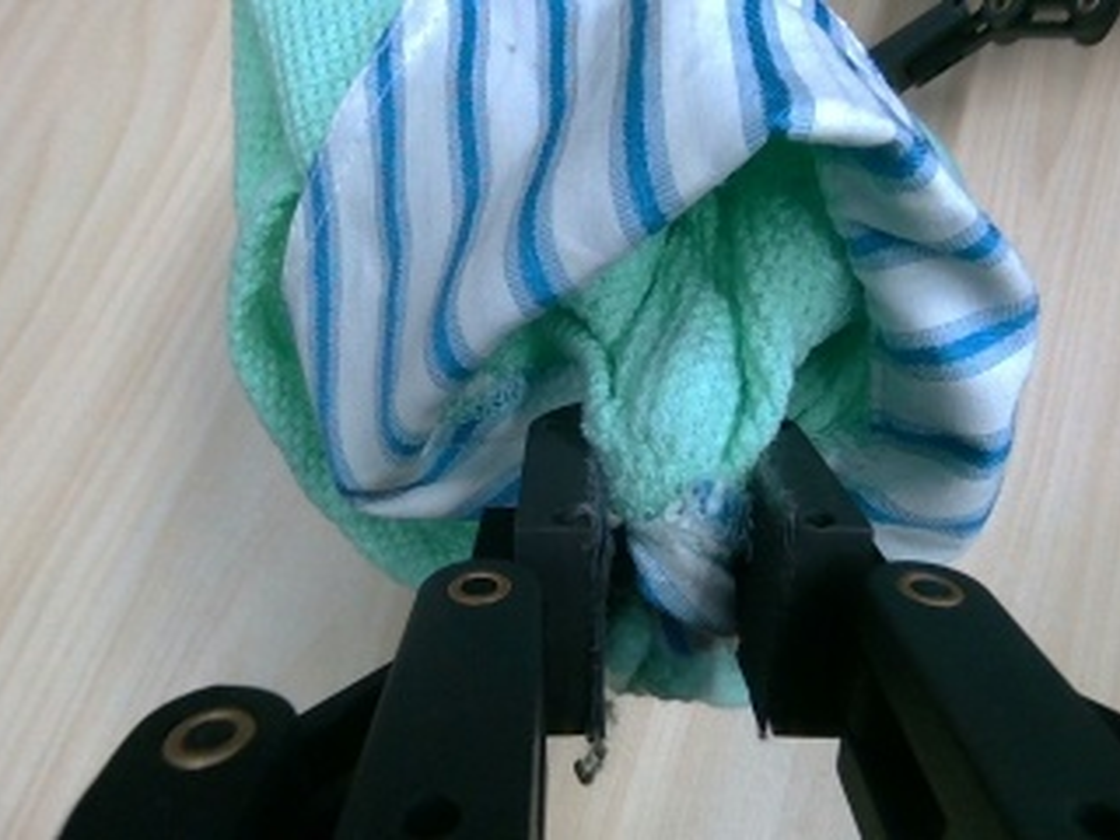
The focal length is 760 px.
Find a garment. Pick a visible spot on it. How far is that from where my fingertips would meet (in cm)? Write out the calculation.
Where the fingertips would meet: at (656, 470), depth ≈ 11.4 cm
Garment: at (610, 204), depth ≈ 7.6 cm
Forward = object depth - fingertip depth = 7.6 - 11.4 = -3.8 cm
Right of the fingertips ≈ -0.8 cm
Down from the fingertips ≈ -2.9 cm
Total distance = sqrt(forward^2 + right^2 + down^2) = sqrt((-3.8)^2 + (-0.8)^2 + (-2.9)^2) = 4.8 cm
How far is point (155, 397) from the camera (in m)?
0.215
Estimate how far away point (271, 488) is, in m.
0.212
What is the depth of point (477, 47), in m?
0.084
